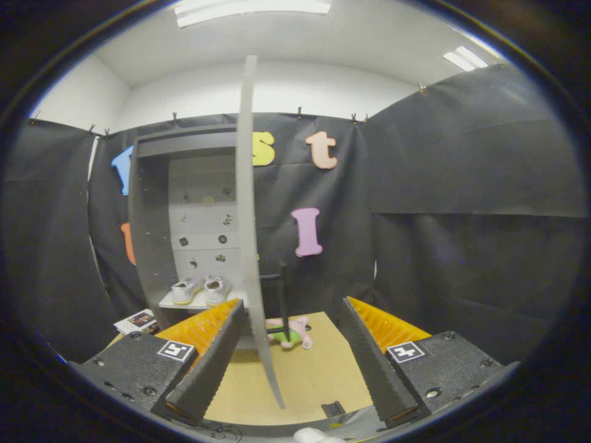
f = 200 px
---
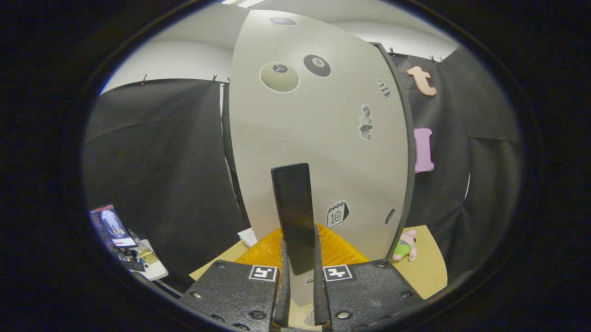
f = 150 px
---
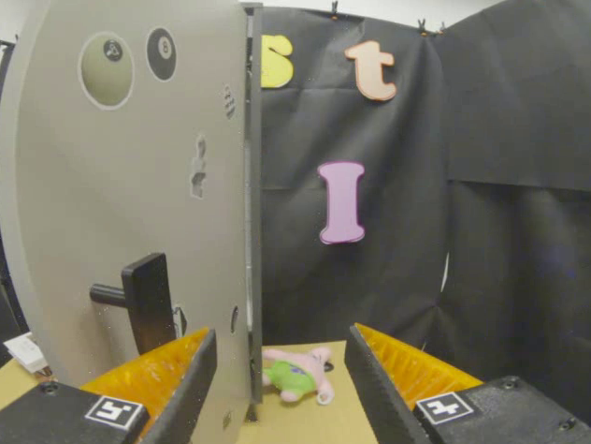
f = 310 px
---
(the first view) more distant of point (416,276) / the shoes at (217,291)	Point (416,276).
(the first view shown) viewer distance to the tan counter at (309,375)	53 centimeters.
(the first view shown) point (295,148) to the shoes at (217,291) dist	103 centimeters.
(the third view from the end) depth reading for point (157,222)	63 centimeters.
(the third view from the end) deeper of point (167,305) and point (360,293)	Point (360,293).
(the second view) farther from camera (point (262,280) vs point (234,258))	Point (234,258).
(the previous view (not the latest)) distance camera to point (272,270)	6 centimeters.
